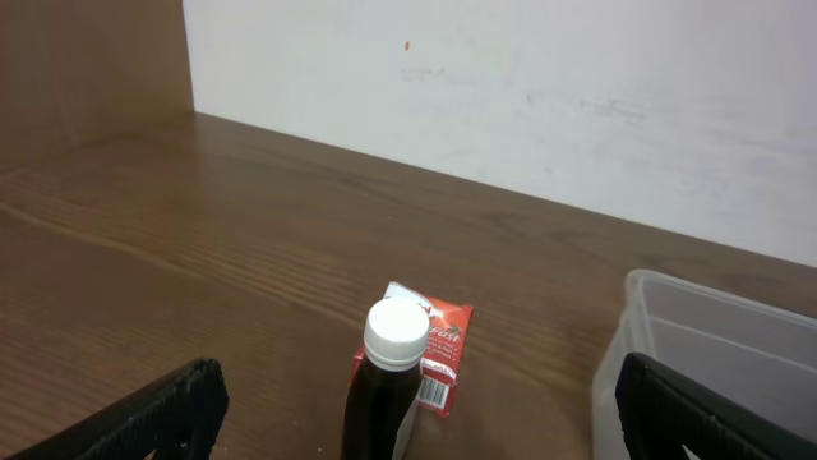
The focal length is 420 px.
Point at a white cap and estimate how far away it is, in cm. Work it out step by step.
Position in the image: (396, 336)
Opposite edges: (390, 371), (401, 299)
Size in the image = sqrt((401 - 390)^2 + (371 - 299)^2) = 73 px
Actual size ≈ 3.5 cm
Depth = focal length * actual size / size in the image = 420 * 3.5 / 73 = 20.1 cm
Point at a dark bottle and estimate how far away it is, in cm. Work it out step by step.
Position in the image: (381, 400)
Opposite edges: (355, 376), (418, 387)
Size in the image = sqrt((418 - 355)^2 + (387 - 376)^2) = 64 px
Actual size ≈ 3.2 cm
Depth = focal length * actual size / size in the image = 420 * 3.2 / 64 = 21.0 cm
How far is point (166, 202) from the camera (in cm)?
45.8
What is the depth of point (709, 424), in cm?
6.7
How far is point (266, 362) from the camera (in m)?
0.298
